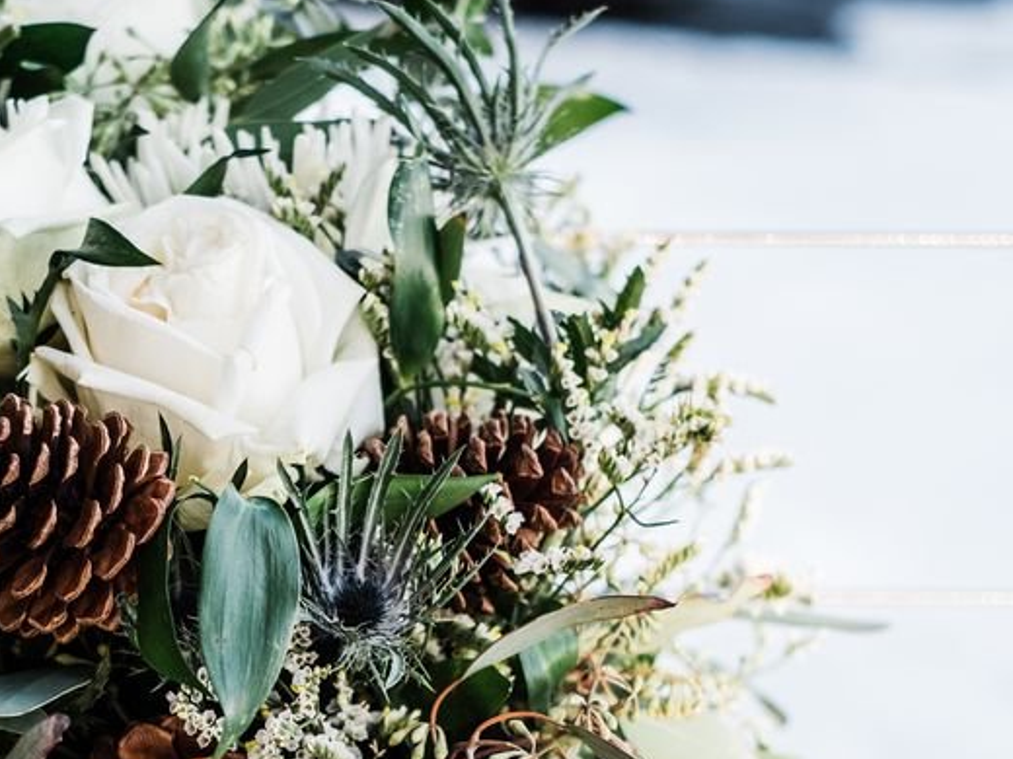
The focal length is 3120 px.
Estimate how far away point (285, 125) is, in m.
0.775
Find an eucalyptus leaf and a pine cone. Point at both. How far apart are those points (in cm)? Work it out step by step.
Eucalyptus leaf: pixel (246, 604), depth ~ 66.7 cm
Pine cone: pixel (37, 512), depth ~ 67.5 cm
Offset across the image ~ 5.0 cm
Depth offset = 67.5 - 66.7 = 0.8 cm
Distance = sqrt(offset across the image**2 + depth offset**2) = sqrt(5.0**2 + 0.8**2) = 5.1 cm
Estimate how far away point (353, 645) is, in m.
0.698
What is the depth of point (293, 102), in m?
0.769
